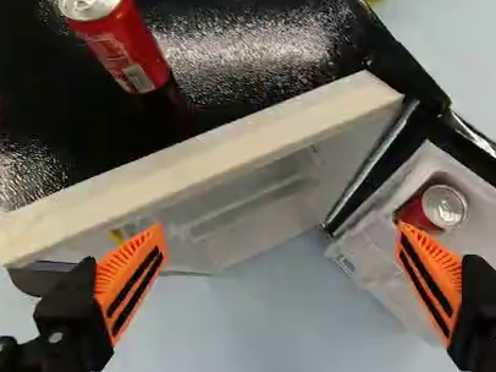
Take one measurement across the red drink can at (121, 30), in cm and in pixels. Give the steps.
Physical span ≈ 5.4 cm
Edge pixels: (95, 53), (140, 14)
Apparent span = √((140 - 95)² + (53 - 14)²) = 60 px
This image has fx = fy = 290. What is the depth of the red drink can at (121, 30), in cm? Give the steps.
Distance = focal length · physical span / apparent span = 290 · 5.4 / 60 = 26.1 cm
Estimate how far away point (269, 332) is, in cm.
92.1
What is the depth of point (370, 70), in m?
0.330
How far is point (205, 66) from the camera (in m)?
0.345
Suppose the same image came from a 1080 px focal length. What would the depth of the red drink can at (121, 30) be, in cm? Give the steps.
Distance = focal length · physical span / apparent span = 1080 · 5.4 / 60 = 97.2 cm
